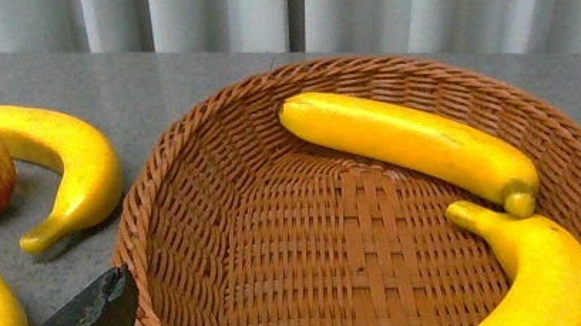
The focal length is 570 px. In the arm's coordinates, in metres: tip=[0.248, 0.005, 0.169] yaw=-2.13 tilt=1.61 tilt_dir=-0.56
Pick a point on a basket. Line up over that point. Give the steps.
Basket: pixel (306, 274)
Where the gripper would land: below the image
Offset right in the image ≈ -0.010 m
Offset up in the image ≈ 0.169 m
Image right, in the arm's axes = (cos(yaw), sin(yaw)) = (cos(-2.13), sin(-2.13)) = (-0.531, -0.848)
Image up, in the arm's axes = (-sin(yaw), cos(yaw)) = (0.848, -0.531)
Move = offset right × image right + offset up × image up = -0.010 × (-0.531, -0.848) + 0.169 × (0.848, -0.531) = (0.149, -0.081) m
New position = tip + move = (0.248, 0.005) + (0.149, -0.081) = (0.397, -0.076) m
Distance to move = √(0.149² + (-0.081)²) = 0.170 m
Lined up before moving (within 0.02 m)? 0.170 ≥ 0.02, so no
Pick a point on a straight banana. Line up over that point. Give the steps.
Straight banana: pixel (436, 145)
Where the gripper would land: below the image
Offset right in the image ≈ 0.074 m
Offset up in the image ≈ 0.249 m
Image right, in the arm's axes = (cos(yaw), sin(yaw)) = (cos(-2.13), sin(-2.13)) = (-0.531, -0.848)
Image up, in the arm's axes = (-sin(yaw), cos(yaw)) = (0.848, -0.531)
Move = offset right × image right + offset up × image up = 0.074 × (-0.531, -0.848) + 0.249 × (0.848, -0.531) = (0.172, -0.195) m
New position = tip + move = (0.248, 0.005) + (0.172, -0.195) = (0.420, -0.190) m
Distance to move = √(0.172² + (-0.195)²) = 0.260 m
Lined up before moving (within 0.02 m)? 0.260 ≥ 0.02, so no
